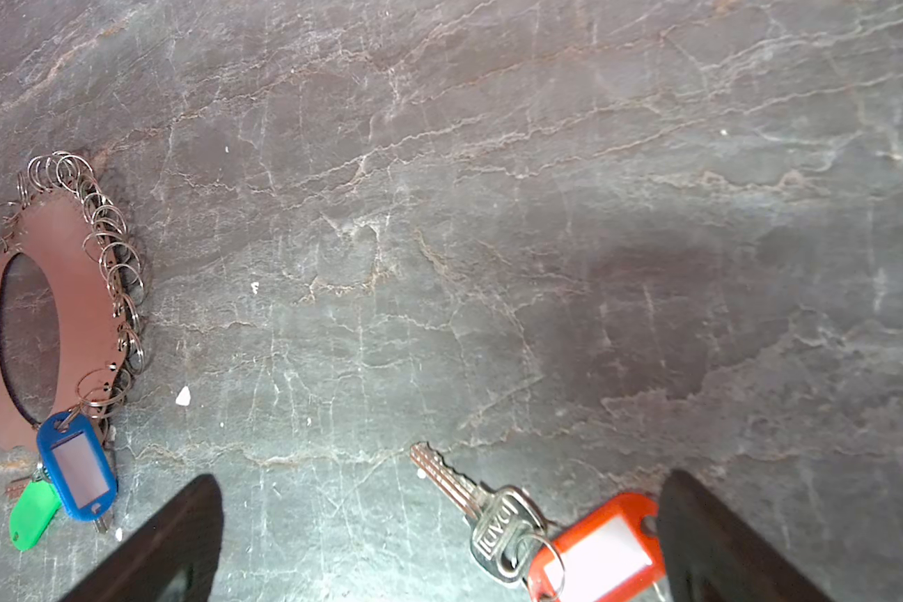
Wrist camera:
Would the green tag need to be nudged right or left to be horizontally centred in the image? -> right
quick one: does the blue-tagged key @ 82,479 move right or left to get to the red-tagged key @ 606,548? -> right
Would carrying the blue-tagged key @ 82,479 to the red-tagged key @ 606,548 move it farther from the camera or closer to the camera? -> closer
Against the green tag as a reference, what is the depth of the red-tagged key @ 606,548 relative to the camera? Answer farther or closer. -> closer
